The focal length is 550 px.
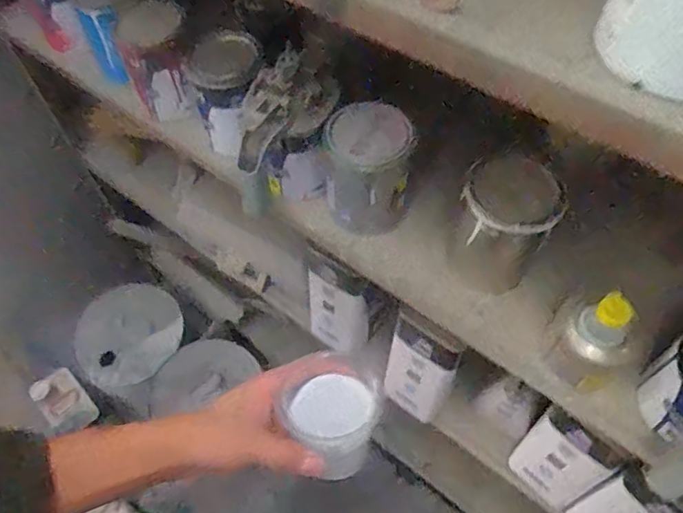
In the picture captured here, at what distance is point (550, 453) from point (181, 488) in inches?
39.71

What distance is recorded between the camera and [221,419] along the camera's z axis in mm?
404

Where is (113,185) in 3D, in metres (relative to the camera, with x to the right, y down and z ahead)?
(-0.476, -0.148, 1.142)

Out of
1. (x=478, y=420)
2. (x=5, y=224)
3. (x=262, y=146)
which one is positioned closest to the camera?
(x=262, y=146)

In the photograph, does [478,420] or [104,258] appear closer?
[478,420]

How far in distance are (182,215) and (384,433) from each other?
739mm

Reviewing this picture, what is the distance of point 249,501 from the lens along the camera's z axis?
4.603ft

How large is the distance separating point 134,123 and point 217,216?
0.751 feet

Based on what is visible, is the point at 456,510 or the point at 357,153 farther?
the point at 456,510

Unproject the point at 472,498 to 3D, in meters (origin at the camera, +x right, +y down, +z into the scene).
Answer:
(0.314, 0.582, 1.315)

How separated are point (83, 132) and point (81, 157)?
0.285ft

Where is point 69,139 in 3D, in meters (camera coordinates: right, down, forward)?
(-0.516, -0.222, 1.037)

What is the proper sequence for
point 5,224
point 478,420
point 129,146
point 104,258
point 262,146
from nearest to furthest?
point 262,146 < point 478,420 < point 129,146 < point 5,224 < point 104,258

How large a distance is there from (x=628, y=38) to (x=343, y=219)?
1.426 ft

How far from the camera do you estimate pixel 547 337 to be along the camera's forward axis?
595 millimetres

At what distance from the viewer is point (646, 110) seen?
0.321 m

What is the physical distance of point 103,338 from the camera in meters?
1.318

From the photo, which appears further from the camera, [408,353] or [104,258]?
[104,258]

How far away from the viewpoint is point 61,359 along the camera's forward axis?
133.1 centimetres

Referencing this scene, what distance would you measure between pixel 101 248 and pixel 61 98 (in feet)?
1.644

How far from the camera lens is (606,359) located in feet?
1.817

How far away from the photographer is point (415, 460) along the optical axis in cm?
137.1

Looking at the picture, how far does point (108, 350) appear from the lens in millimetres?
1319
